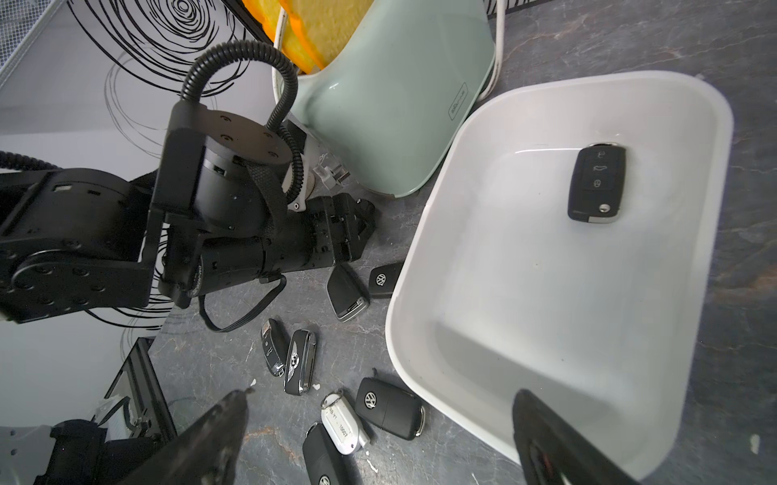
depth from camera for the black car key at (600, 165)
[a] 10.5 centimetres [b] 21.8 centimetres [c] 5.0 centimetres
[b]
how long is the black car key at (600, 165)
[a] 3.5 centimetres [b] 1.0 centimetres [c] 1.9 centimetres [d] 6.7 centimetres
[d]
